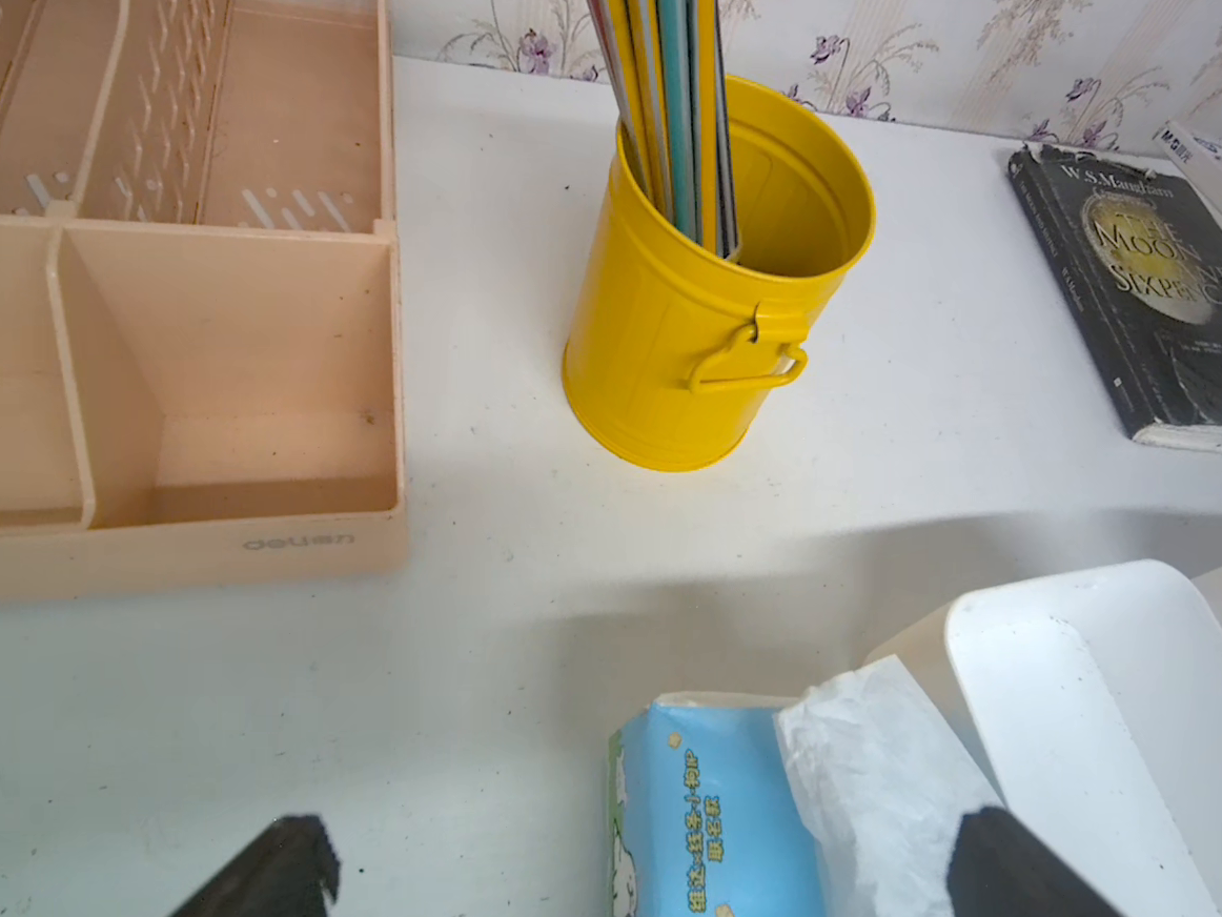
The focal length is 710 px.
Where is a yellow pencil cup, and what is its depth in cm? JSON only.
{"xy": [691, 327], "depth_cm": 23.5}
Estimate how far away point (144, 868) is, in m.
0.20
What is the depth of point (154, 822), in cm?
20.3
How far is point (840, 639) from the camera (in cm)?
28.9
